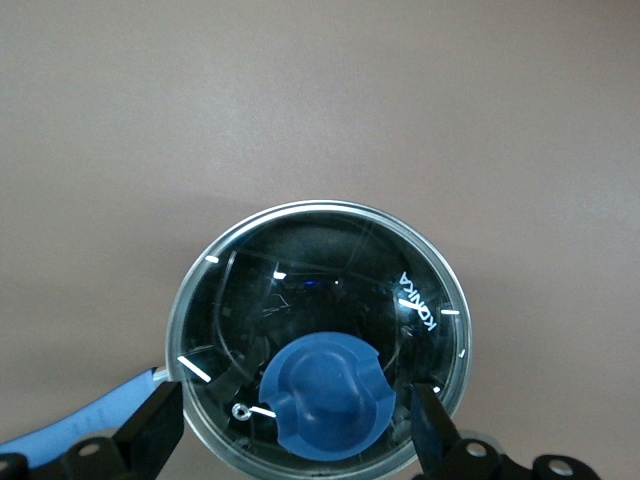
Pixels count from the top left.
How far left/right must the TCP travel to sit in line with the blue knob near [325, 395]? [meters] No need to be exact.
0.01 right
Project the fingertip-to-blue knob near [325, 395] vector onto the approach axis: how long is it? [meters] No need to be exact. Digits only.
0.01
